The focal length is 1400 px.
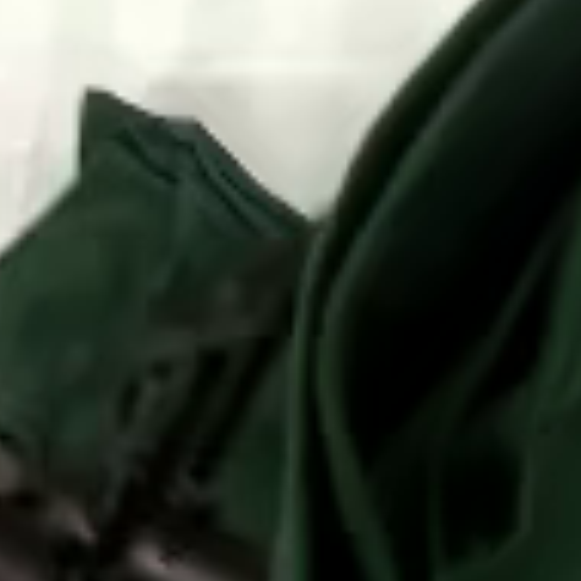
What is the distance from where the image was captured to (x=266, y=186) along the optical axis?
22.78 inches

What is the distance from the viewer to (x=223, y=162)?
0.587 meters

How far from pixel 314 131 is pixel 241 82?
1.77 inches

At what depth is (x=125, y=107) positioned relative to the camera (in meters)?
0.620

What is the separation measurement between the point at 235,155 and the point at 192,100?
0.118ft

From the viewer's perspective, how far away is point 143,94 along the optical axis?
24.56 inches

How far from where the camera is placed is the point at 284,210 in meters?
0.566

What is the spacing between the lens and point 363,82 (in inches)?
22.30

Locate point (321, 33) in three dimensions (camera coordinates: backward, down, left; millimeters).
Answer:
(-583, -104, -13)

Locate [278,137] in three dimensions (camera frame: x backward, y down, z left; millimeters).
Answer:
(-582, -62, 5)

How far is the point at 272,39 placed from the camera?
595 mm

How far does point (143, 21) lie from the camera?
0.635m

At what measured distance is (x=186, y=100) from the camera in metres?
0.609

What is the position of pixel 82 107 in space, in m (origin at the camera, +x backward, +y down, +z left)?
(-0.636, -0.081, 0.093)
